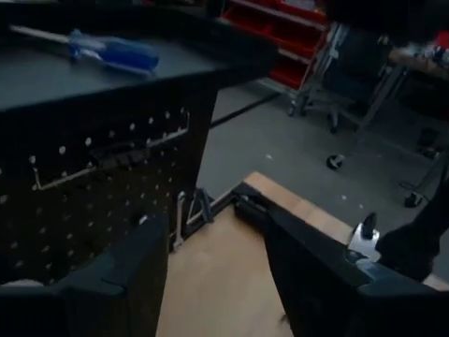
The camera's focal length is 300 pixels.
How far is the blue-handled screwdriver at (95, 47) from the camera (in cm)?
34.2
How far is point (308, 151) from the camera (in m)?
2.773
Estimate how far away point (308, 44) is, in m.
3.150
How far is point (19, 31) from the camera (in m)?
0.333
